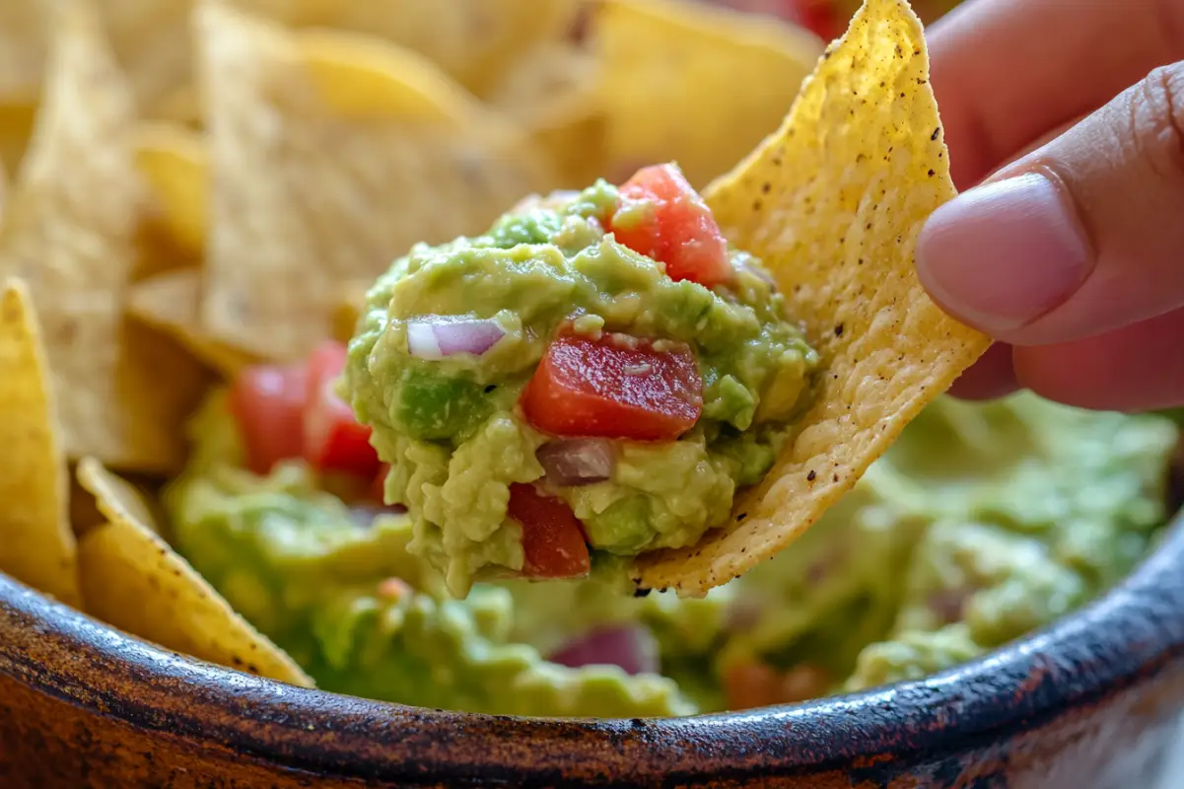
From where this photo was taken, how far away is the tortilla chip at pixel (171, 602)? 204mm
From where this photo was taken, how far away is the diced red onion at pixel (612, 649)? 243mm
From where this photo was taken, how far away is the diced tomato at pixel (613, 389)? 177mm
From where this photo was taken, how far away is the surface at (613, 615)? 245mm
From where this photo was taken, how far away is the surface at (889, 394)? 178mm
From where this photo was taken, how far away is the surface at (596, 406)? 176mm
